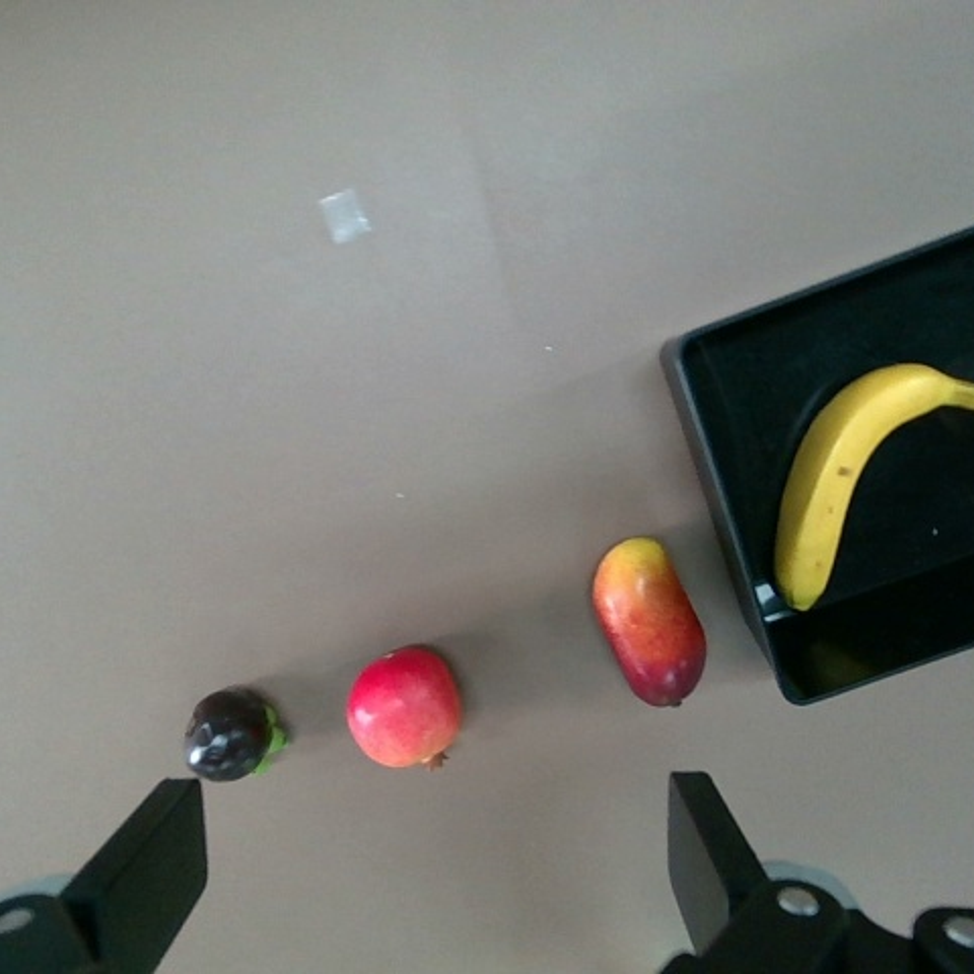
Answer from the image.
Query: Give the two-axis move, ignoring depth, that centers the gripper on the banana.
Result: Right: 0.232 meters, up: 0.036 meters
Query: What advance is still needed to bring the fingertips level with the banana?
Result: About 0.356 meters
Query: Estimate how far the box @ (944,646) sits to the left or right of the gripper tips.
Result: Right: 0.288 meters
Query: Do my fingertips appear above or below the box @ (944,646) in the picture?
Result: Below
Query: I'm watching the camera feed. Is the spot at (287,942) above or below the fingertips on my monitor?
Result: Below
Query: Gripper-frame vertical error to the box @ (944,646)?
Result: Down: 0.058 meters
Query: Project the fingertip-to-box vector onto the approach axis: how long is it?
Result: About 0.311 meters
